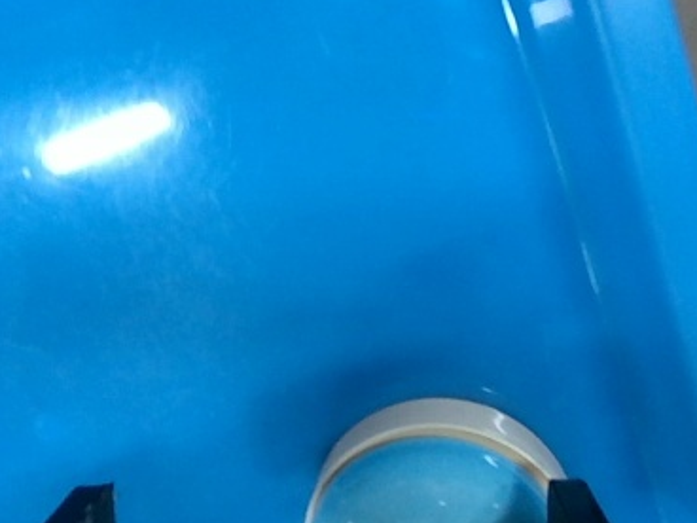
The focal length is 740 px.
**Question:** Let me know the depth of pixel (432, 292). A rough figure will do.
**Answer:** approximately 17 centimeters

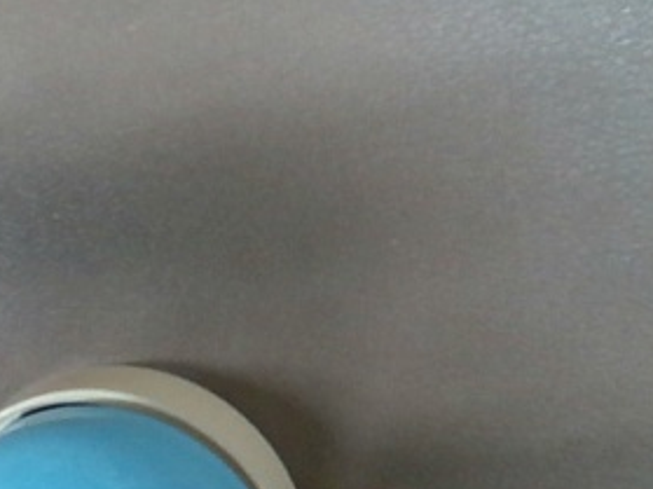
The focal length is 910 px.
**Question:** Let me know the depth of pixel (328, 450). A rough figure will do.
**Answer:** approximately 15 centimeters

